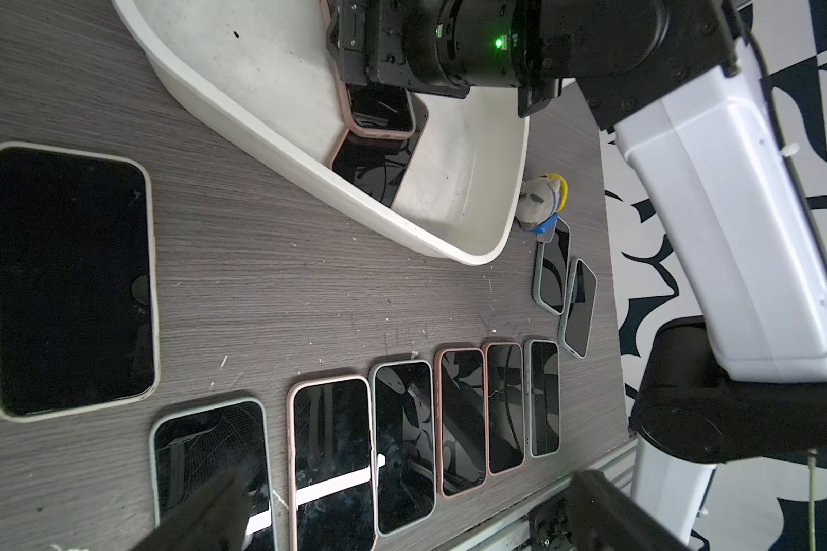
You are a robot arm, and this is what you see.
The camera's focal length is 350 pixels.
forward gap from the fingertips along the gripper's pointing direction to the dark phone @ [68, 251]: 0.144 m.
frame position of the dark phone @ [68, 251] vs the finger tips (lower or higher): Higher.
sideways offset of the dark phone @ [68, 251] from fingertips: Left: 0.209 m.
